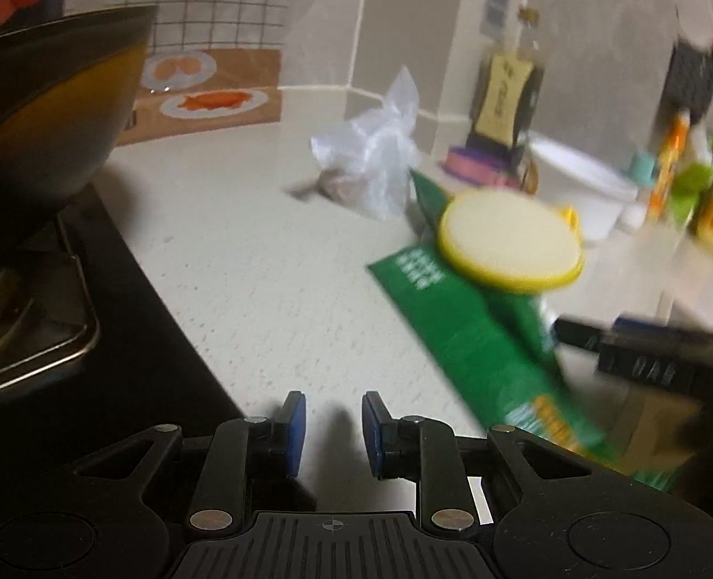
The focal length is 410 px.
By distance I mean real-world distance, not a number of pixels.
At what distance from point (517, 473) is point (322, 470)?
0.11 metres

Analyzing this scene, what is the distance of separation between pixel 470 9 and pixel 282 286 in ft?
1.67

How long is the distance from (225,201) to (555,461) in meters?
0.34

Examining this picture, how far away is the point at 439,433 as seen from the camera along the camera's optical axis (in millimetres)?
95

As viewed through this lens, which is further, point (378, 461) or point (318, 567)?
point (378, 461)

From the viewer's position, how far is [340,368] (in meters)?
0.22

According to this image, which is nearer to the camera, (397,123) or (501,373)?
(501,373)

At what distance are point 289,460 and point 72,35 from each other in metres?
0.15

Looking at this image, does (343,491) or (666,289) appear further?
(666,289)

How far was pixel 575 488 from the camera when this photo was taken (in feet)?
0.21

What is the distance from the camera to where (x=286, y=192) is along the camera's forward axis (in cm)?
38.4

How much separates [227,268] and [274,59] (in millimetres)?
428

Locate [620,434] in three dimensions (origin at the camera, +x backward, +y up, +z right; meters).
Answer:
(-0.201, -0.087, 0.163)

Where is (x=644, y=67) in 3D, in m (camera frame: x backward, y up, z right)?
(-0.457, 0.354, 0.464)

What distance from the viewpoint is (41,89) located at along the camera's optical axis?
0.296 feet

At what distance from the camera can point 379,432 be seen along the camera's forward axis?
0.357 ft

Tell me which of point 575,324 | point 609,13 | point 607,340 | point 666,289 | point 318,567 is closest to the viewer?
point 318,567

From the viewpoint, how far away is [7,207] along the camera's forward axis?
0.358 ft

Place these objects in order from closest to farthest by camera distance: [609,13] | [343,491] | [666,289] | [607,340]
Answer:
[343,491] → [607,340] → [666,289] → [609,13]

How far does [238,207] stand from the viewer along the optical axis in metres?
0.35

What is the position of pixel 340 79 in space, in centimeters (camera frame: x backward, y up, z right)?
(-64.5, 36.5, -2.3)

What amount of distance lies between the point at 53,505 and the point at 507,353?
21.6 centimetres

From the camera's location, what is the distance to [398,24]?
0.55m
